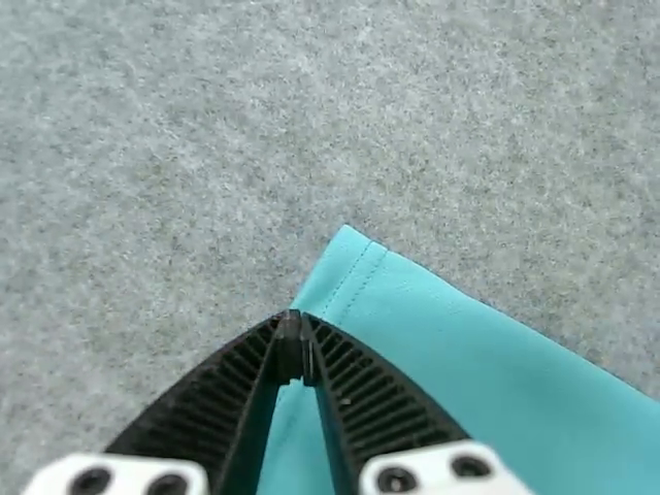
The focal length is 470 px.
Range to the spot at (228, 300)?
About 162 millimeters.
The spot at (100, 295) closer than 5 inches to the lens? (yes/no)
No
